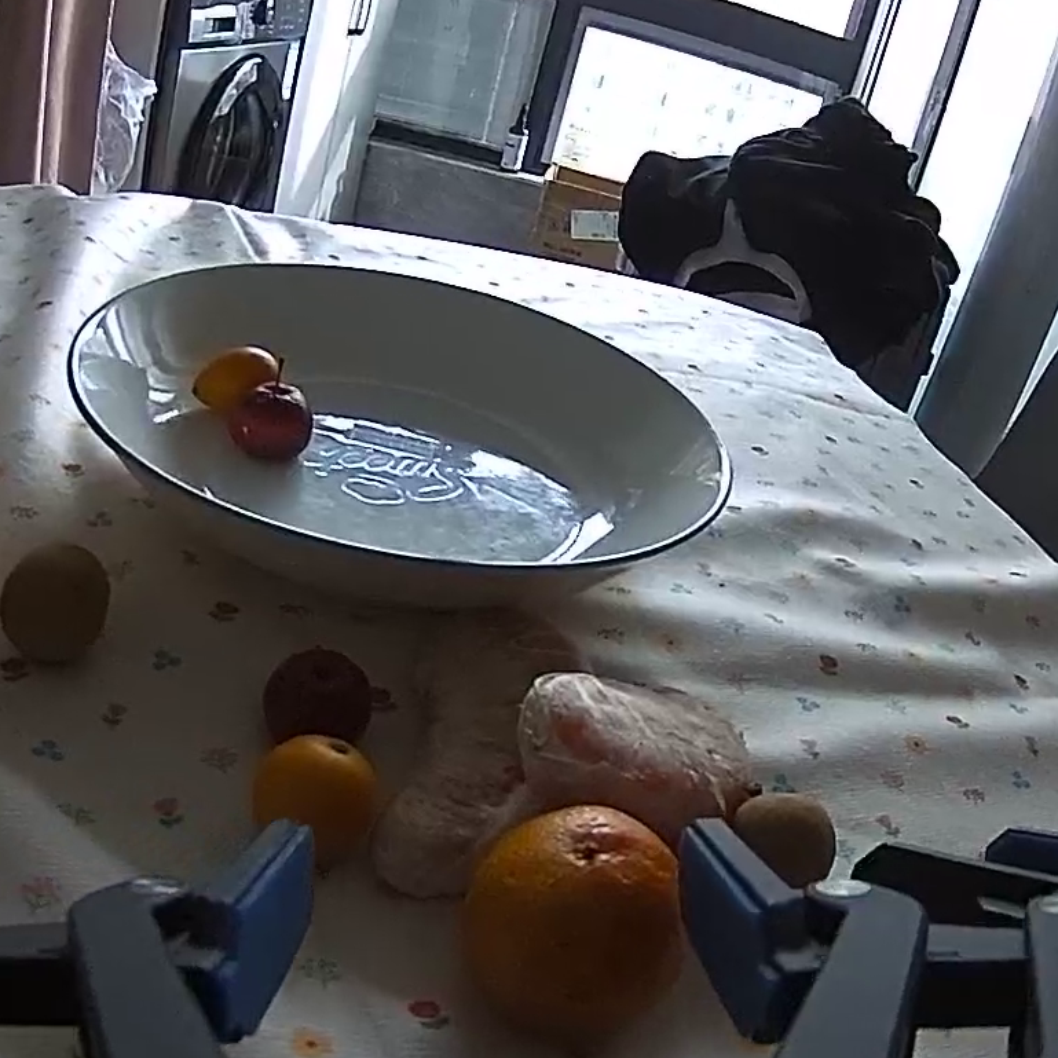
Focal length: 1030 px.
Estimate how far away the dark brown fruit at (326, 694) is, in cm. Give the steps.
Actual span: about 2.3 cm
Edge pixels: (263, 694), (370, 694)
Apparent span = 370 - 263 = 107 px
Distance = focal length * actual span / apparent span = 1030 * 2.3 / 107 = 22.1 cm
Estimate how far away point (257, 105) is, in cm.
184.4
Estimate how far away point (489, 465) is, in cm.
34.5
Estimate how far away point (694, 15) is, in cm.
245.1
